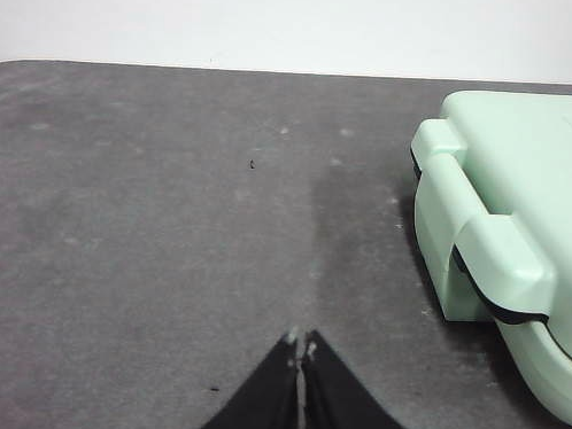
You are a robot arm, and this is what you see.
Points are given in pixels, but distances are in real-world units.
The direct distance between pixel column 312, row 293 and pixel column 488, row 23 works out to 52.0cm.
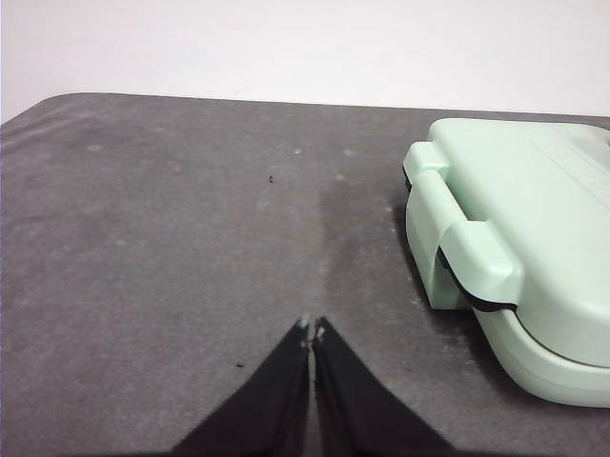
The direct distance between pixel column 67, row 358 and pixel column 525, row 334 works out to 25.2cm.
